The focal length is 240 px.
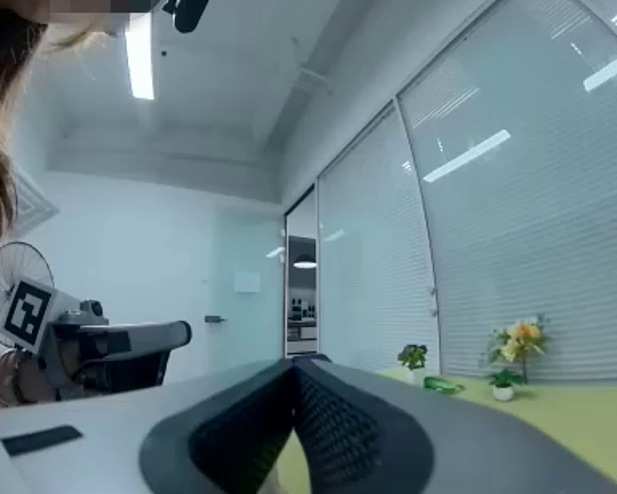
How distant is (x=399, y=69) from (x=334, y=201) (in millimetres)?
1058

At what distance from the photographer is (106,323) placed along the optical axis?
0.685 ft

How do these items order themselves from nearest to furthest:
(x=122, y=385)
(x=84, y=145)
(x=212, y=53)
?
(x=122, y=385), (x=212, y=53), (x=84, y=145)

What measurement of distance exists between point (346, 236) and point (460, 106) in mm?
1061

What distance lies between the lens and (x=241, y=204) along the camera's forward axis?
2.804 m

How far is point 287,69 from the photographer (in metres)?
2.024

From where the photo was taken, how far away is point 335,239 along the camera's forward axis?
6.027ft

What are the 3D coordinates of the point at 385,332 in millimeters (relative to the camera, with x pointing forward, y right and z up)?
(1264, 423, -469)

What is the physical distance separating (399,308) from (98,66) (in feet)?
11.248

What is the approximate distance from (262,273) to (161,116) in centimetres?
230.6

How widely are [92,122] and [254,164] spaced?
2.276 m

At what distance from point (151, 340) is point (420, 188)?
1.246 meters

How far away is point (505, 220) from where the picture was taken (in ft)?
2.461

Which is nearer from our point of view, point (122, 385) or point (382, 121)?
point (122, 385)

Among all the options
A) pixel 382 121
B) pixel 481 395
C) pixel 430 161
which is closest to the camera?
pixel 481 395

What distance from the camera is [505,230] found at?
748 mm

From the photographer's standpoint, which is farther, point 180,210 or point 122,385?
point 180,210

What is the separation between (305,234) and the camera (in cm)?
301.2

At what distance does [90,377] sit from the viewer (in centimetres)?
14.9

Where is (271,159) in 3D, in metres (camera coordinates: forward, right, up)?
(3.156, -0.497, 1.197)

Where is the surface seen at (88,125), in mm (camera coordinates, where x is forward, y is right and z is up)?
(2202, -2803, 1552)

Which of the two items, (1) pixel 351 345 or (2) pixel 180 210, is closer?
(1) pixel 351 345

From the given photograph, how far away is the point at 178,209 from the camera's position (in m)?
2.478
